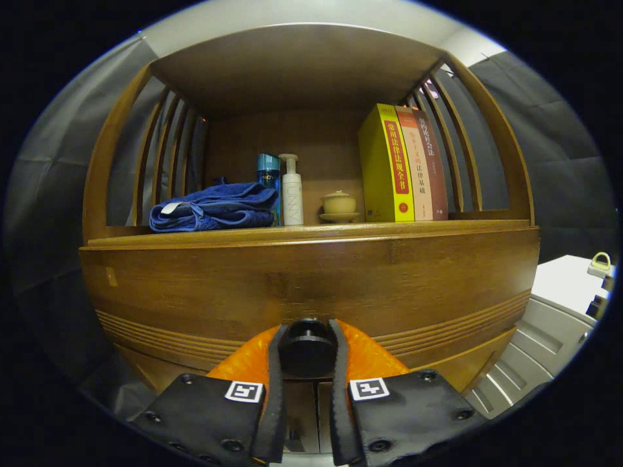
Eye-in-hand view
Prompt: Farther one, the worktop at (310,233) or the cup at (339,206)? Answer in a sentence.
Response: Between the worktop at (310,233) and the cup at (339,206), the more distant from the lens is the cup.

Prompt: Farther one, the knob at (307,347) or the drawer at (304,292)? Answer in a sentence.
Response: Between the knob at (307,347) and the drawer at (304,292), the more distant from the lens is the drawer.

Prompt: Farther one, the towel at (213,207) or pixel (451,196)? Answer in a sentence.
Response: Between the towel at (213,207) and pixel (451,196), the more distant from the lens is pixel (451,196).

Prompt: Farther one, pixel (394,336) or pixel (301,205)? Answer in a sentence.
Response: Between pixel (394,336) and pixel (301,205), the more distant from the lens is pixel (301,205).

